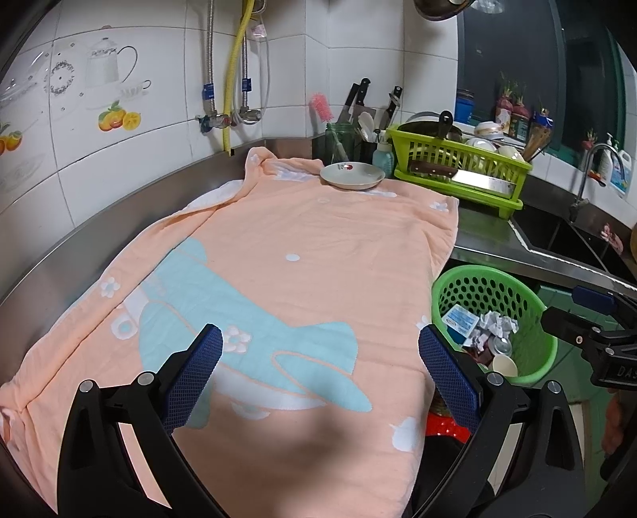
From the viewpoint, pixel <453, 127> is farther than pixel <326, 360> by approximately 29.3 cm.
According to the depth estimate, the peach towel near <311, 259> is 38.5 cm from the camera.
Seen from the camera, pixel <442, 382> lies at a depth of 8.1 cm.
